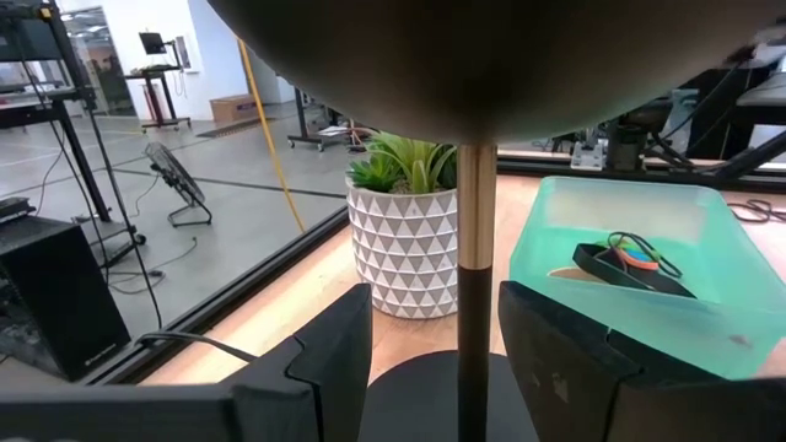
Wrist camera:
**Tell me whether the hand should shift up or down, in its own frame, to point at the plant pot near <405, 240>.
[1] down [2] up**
1

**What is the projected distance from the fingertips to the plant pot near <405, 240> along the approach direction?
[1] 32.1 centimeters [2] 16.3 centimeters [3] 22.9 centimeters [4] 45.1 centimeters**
3

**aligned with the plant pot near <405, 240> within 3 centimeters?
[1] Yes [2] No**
2

